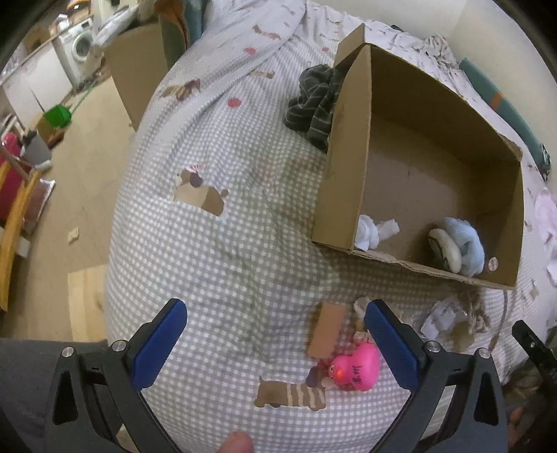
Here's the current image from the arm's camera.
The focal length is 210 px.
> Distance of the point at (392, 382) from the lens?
16.3 centimeters
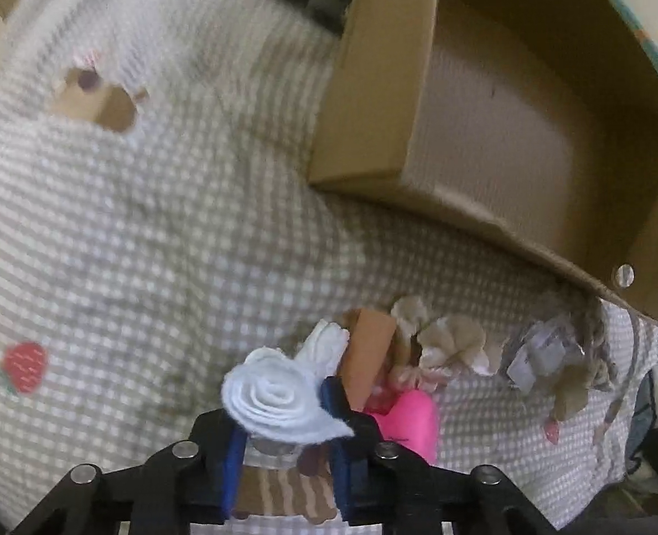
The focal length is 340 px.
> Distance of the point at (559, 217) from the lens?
23.1 centimeters
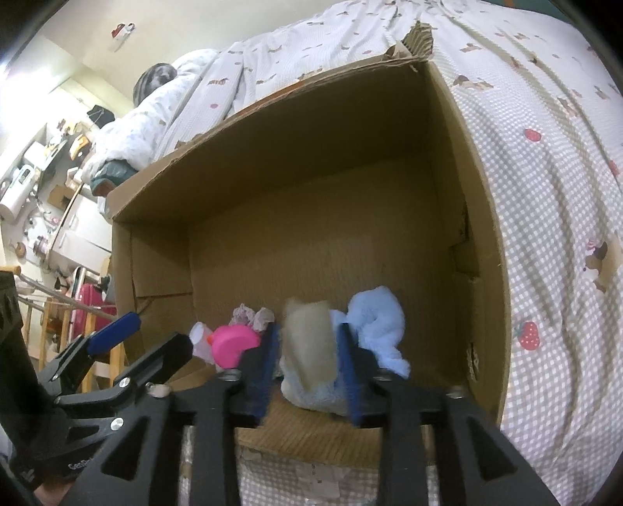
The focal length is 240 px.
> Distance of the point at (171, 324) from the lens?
23.1 centimeters
